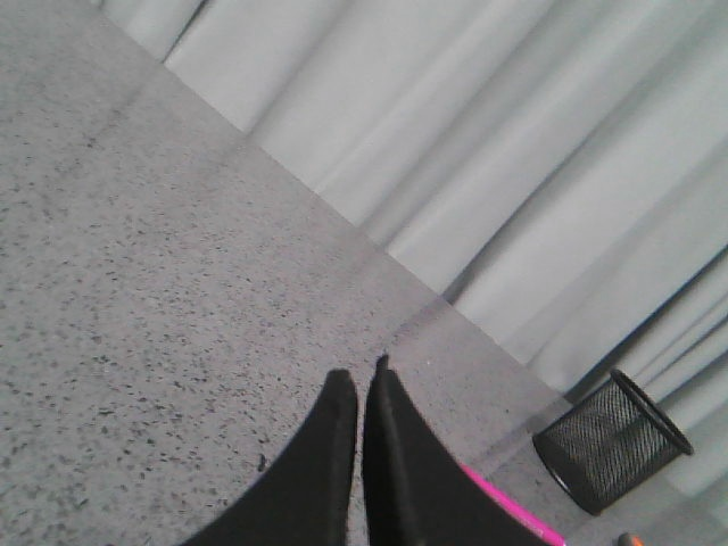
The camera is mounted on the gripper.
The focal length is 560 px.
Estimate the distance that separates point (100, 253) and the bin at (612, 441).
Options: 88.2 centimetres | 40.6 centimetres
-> 40.6 centimetres
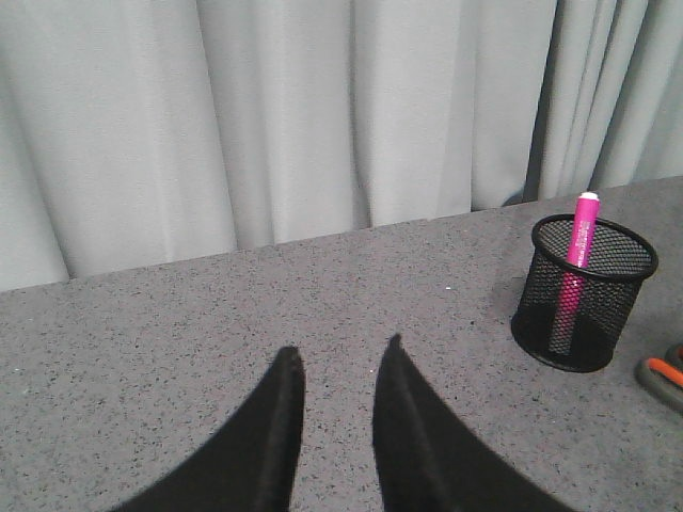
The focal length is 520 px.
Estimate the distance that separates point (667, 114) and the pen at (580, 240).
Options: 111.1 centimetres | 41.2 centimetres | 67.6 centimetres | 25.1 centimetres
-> 41.2 centimetres
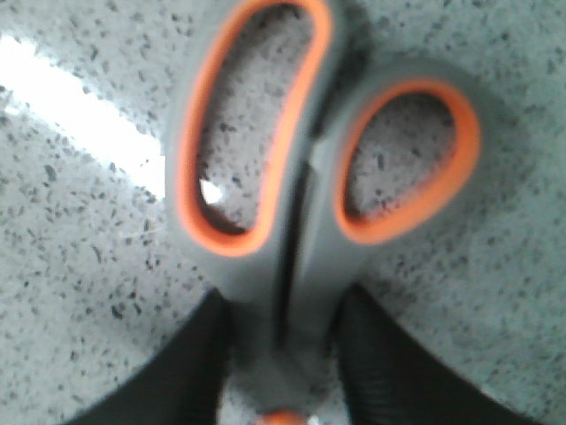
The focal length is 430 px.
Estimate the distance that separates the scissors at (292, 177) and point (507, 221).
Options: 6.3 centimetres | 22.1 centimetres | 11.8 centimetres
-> 6.3 centimetres
